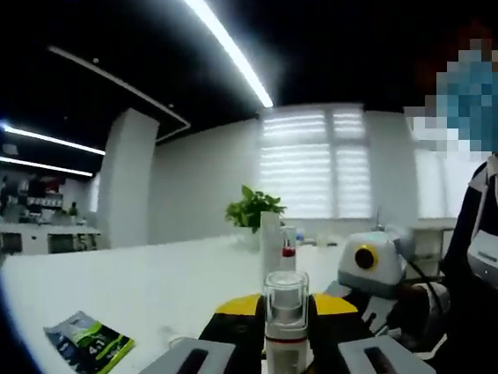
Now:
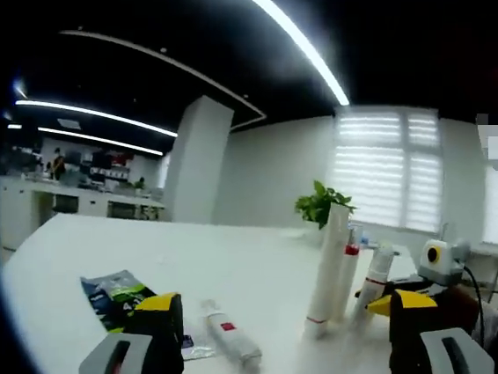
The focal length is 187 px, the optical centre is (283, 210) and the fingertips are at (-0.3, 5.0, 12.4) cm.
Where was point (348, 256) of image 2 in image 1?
[286, 258]
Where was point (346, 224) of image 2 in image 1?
[279, 230]
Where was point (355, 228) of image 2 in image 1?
[287, 231]
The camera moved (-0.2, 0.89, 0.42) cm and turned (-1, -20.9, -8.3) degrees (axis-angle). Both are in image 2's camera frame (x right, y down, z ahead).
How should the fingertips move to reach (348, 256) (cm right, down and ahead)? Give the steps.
Match in image 1: (286, 258)
Lens distortion: small
Corrected for the turn = (286, 258) rotated by (1, 20.9, 8.3) degrees = (350, 263)
Shift in y = 263 - 256 = 7 px, too small to triangulate
Estimated depth ≈ 27.4 cm
Right of the camera ≈ 10.2 cm
Down from the camera ≈ 7.2 cm
From the fingertips = (right, down, depth) - fingertips = (10.2, 7.2, 27.4) - (-0.3, 5.0, 12.4) = (10.5, 2.2, 15.0) cm
Would the fingertips close on that exact spot? no
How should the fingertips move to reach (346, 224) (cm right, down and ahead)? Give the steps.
Match in image 1: (279, 230)
Lens distortion: small
Corrected for the turn = (279, 230) rotated by (1, 20.9, 8.3) degrees = (347, 232)
Shift in y = 232 - 224 = 8 px, too small to triangulate
Estimated depth ≈ 23.6 cm
Right of the camera ≈ 8.3 cm
Down from the camera ≈ 1.9 cm
From the fingertips = (right, down, depth) - fingertips = (8.3, 1.9, 23.6) - (-0.3, 5.0, 12.4) = (8.6, -3.1, 11.2) cm
Would the fingertips close on that exact spot? no
